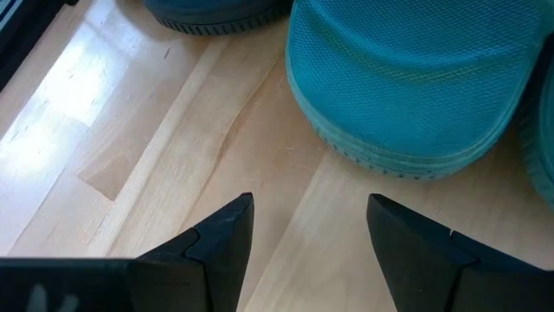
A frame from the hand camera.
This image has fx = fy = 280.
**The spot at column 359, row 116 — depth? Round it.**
11 cm.

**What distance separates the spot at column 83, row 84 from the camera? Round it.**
19 cm.

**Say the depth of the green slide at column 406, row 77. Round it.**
11 cm.

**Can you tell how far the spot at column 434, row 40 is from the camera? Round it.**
11 cm.

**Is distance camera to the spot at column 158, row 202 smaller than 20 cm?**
Yes.

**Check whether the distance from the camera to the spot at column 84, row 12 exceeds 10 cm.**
Yes.

